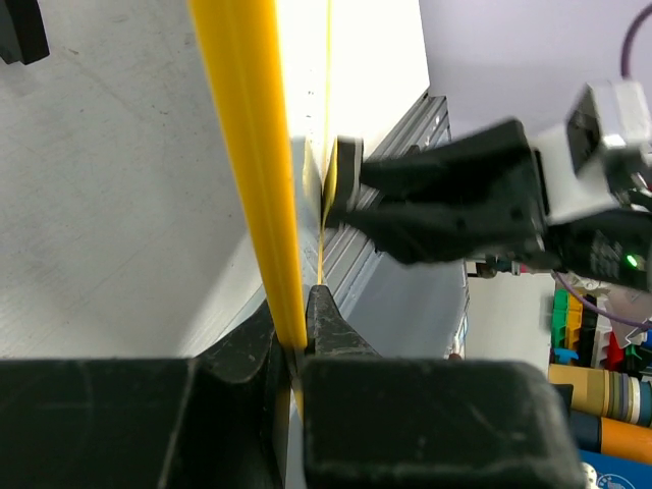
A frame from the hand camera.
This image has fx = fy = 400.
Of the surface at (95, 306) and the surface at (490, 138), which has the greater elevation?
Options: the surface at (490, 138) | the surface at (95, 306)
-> the surface at (490, 138)
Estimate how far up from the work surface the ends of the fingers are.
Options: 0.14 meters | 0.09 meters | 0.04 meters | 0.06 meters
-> 0.14 meters
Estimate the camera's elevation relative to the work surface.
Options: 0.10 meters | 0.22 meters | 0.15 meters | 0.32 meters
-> 0.22 meters
